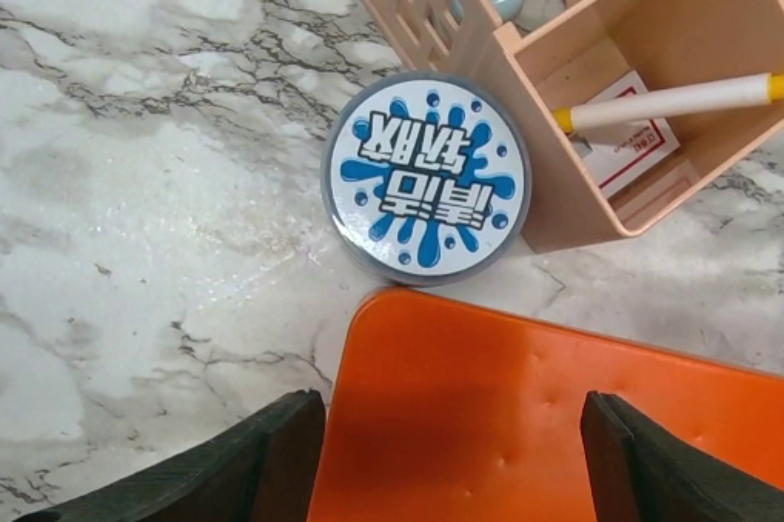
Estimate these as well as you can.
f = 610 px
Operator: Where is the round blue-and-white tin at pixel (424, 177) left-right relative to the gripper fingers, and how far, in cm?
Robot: 1.0 cm to the left.
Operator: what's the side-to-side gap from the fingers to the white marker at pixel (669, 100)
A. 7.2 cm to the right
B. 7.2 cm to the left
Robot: A
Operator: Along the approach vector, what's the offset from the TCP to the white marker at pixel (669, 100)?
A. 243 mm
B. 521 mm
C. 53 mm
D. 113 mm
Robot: D
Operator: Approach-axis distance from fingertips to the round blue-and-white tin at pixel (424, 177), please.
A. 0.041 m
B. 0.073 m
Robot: B
